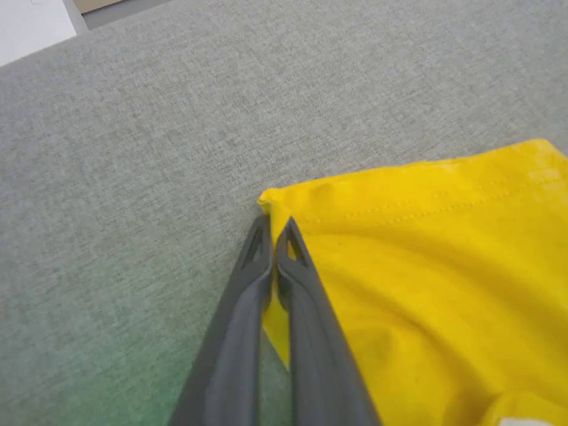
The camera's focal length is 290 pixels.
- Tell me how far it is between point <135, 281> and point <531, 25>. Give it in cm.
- 20.3cm
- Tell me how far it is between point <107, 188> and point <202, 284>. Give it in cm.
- 4.6cm
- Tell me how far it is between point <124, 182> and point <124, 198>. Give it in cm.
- 0.6cm
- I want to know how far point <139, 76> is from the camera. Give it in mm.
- 109mm
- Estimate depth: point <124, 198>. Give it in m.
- 0.092m
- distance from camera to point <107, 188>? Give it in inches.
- 3.6in
